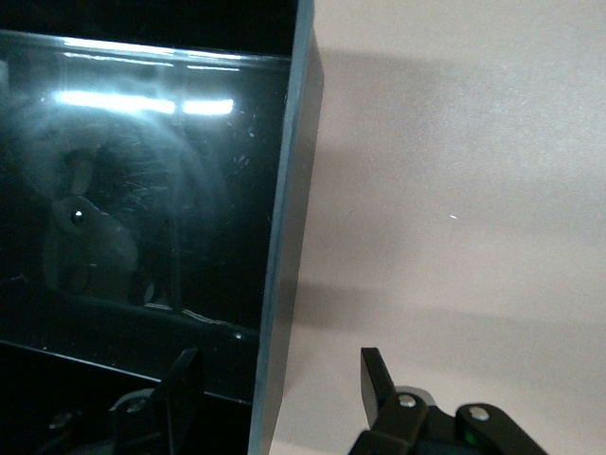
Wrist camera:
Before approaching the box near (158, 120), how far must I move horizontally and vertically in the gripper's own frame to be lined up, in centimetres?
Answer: Move 7.5 cm left and 11.7 cm up.
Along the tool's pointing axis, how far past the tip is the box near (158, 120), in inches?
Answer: Estimated 2.6 in.
